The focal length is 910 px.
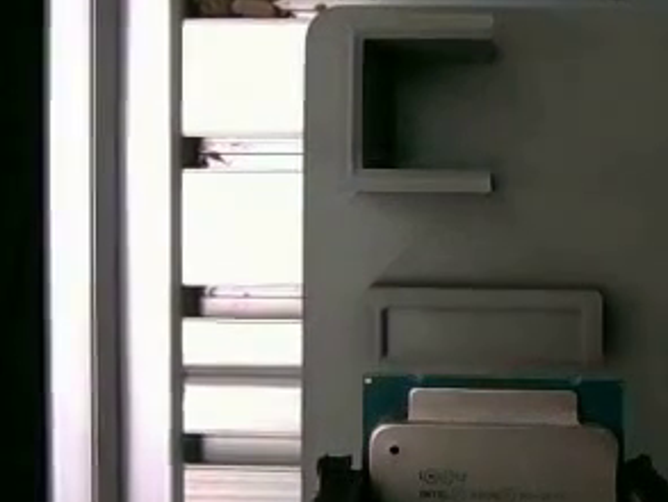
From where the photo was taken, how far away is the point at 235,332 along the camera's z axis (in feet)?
0.82

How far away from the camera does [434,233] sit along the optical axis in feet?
0.76

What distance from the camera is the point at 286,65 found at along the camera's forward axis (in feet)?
0.79

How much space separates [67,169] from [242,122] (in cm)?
4.9

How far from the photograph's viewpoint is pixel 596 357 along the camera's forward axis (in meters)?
0.22

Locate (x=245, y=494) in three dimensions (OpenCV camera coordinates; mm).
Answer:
(-23, 65, 252)

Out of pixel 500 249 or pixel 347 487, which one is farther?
pixel 500 249

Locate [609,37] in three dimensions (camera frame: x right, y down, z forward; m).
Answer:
(0.070, -0.054, 0.221)

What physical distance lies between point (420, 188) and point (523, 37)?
0.194ft

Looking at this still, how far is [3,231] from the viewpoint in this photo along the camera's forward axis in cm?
111.8

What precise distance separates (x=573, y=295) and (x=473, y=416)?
70 millimetres

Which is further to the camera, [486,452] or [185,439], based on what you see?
[185,439]

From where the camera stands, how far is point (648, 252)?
224 millimetres

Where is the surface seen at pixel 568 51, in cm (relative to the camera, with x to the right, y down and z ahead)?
(6.0, -5.1, 22.3)

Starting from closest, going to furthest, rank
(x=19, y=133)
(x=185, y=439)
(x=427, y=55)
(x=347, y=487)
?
(x=347, y=487), (x=427, y=55), (x=185, y=439), (x=19, y=133)

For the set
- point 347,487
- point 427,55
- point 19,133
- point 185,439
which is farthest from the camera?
point 19,133

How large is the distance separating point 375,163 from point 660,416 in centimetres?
9.9

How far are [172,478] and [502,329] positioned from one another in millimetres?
100

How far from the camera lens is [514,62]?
0.23m

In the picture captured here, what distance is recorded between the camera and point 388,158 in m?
0.23

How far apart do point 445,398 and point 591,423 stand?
2.6cm

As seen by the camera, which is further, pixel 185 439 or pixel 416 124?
pixel 185 439

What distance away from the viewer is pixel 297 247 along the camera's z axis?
24.4 cm
